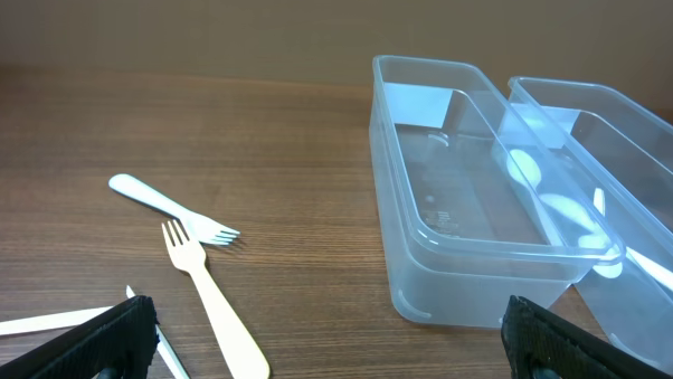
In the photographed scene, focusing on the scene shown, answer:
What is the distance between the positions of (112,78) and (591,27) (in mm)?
748

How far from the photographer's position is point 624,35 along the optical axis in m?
0.576

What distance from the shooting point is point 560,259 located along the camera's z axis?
21.1cm

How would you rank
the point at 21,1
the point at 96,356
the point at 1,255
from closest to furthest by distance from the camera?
the point at 96,356 < the point at 1,255 < the point at 21,1

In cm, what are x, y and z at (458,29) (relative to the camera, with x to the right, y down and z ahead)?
(18.8, -24.7, 55.6)

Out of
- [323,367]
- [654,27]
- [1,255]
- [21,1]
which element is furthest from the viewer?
[654,27]

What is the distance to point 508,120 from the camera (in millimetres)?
369

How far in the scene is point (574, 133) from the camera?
1.537ft

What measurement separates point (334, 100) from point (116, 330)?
0.506 meters

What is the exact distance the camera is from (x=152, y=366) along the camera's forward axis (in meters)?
0.231

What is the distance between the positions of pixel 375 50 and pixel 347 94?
81mm

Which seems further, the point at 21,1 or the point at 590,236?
the point at 21,1

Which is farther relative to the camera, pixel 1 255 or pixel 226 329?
pixel 1 255

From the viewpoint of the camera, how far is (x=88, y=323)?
0.075 m

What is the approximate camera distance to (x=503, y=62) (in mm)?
594

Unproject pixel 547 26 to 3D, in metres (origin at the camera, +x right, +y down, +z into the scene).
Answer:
(0.327, -0.254, 0.560)

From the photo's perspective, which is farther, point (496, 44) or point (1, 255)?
point (496, 44)

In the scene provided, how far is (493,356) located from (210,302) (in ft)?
0.684

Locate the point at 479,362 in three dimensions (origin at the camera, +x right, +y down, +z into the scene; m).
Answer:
(0.100, 0.122, 0.256)

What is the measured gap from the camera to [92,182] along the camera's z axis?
1.181 feet

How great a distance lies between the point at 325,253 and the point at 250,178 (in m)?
0.128

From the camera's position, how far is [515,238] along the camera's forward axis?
1.170ft

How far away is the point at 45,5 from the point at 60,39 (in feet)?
0.156
